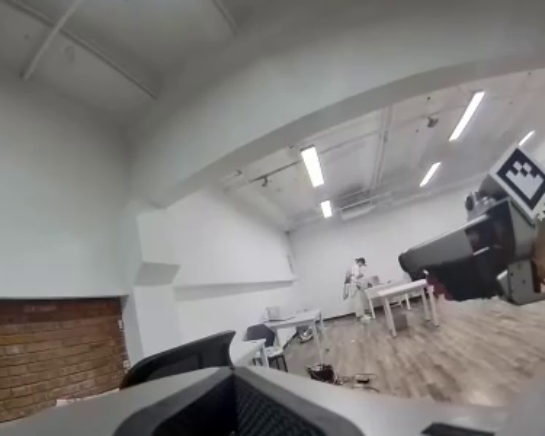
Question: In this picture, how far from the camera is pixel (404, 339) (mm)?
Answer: About 2906 millimeters

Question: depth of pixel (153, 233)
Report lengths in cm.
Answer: About 143.8 centimeters

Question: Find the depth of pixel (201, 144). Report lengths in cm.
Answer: About 144.8 centimeters

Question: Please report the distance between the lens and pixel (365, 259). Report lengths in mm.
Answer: About 5896 millimeters

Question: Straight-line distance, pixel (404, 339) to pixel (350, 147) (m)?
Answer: About 3.243 meters

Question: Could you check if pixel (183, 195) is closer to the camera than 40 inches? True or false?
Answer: False

